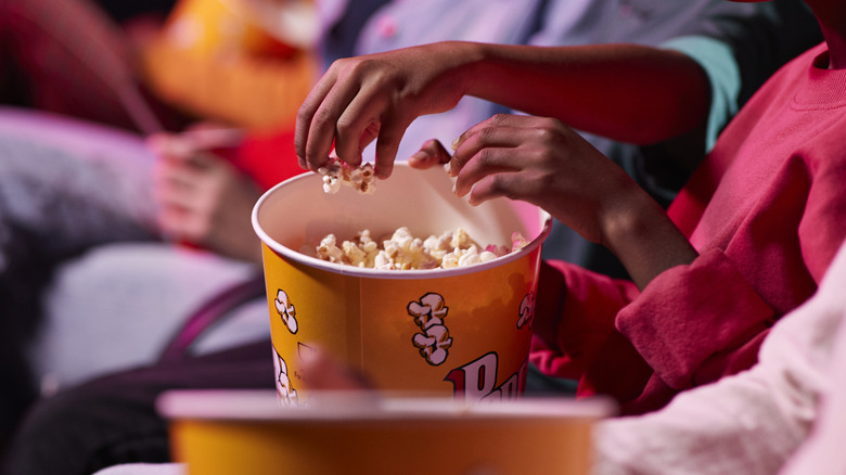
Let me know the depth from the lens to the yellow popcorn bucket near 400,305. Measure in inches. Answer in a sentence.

The yellow popcorn bucket near 400,305 sits about 25.8 in away.

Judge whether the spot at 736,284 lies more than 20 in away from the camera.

yes

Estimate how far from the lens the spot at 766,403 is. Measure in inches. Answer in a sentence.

The spot at 766,403 sits about 22.3 in away.

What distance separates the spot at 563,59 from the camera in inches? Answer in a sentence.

The depth is 32.5 in.

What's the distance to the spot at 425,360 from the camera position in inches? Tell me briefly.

26.6 in, roughly.

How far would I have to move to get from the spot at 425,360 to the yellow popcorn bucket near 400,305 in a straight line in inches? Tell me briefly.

Close to 1.7 in.

